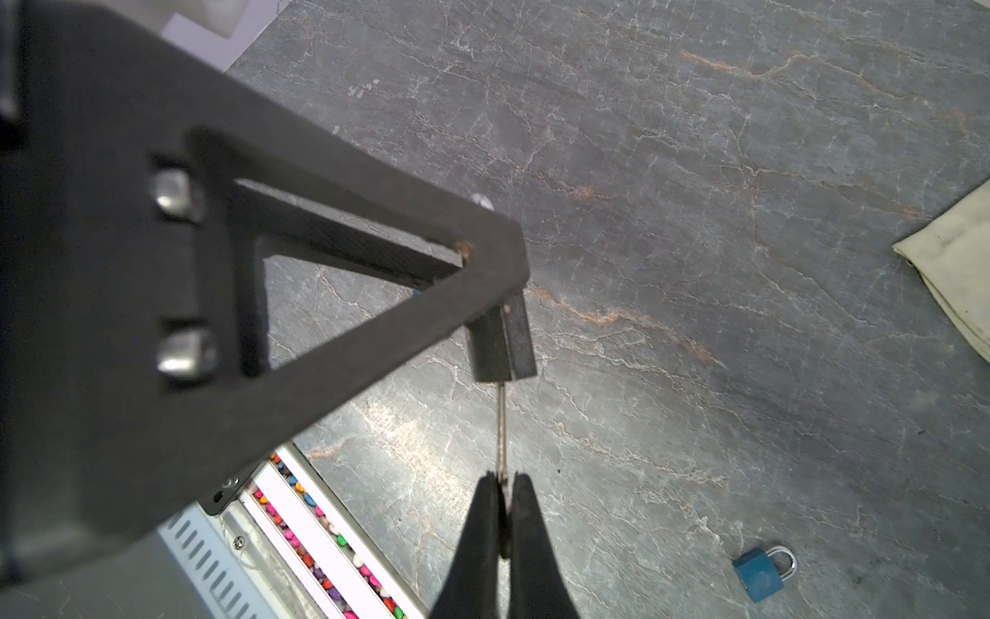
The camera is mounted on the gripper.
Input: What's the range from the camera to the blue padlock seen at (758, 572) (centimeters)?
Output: 25
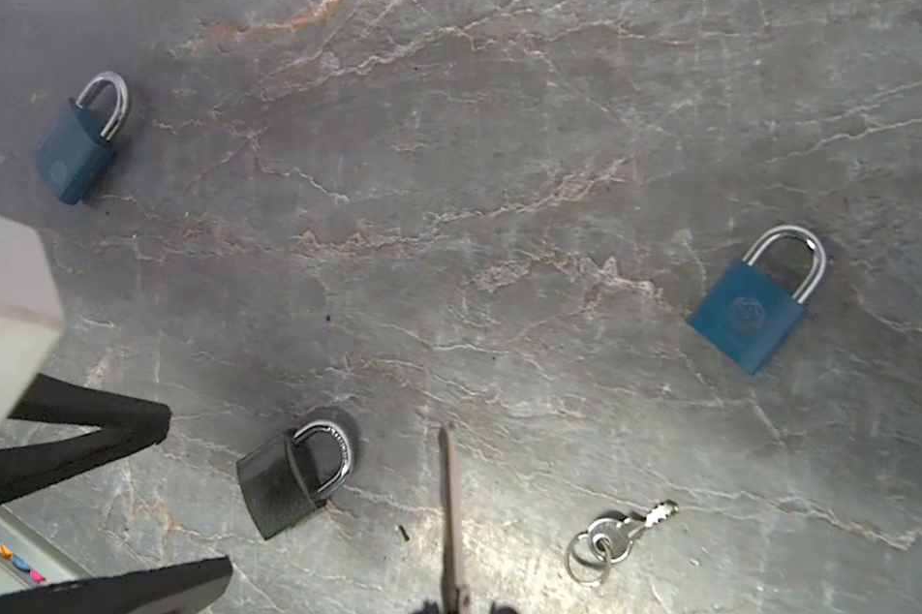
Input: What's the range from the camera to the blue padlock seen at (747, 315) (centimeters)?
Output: 20
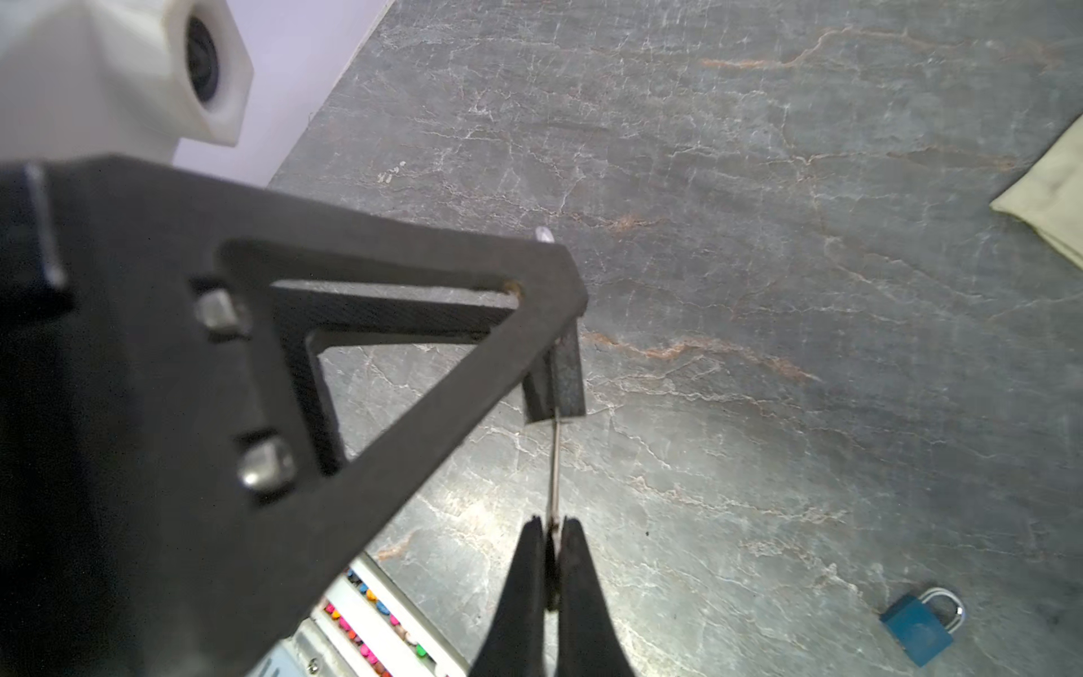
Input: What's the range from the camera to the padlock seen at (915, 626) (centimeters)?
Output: 22
